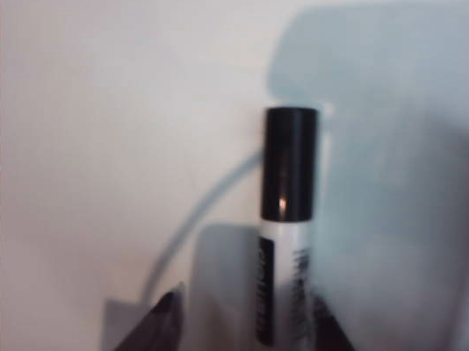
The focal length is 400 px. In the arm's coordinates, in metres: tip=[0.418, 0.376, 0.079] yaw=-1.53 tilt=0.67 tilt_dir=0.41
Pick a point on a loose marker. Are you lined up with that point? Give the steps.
Loose marker: pixel (287, 196)
Spot straight below the gripper: (266, 278)
Gap right in the image: about 0.007 m
Gap up in the image: about 0.023 m
Image right, in the arm's axes = (cos(yaw), sin(yaw)) = (cos(-1.53), sin(-1.53)) = (0.041, -0.999)
Image up, in the arm's axes = (-sin(yaw), cos(yaw)) = (0.999, 0.041)
Move = gap right * image right + gap up * image up = 0.007 * (0.041, -0.999) + 0.023 * (0.999, 0.041) = (0.023, -0.006) m
New position = tip + move = (0.418, 0.376) + (0.023, -0.006) = (0.441, 0.370) m
Length of the move = sqrt(0.023^2 + (-0.006)^2) = 0.024 m
Lined up (within 0.02 m)? 0.024 >= 0.02, so no
